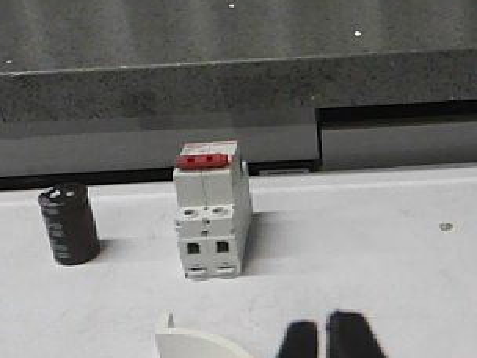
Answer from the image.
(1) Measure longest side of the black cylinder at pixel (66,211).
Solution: 2.1 inches
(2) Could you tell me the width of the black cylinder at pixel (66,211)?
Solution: 1.1 inches
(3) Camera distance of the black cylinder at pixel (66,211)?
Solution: 19.1 inches
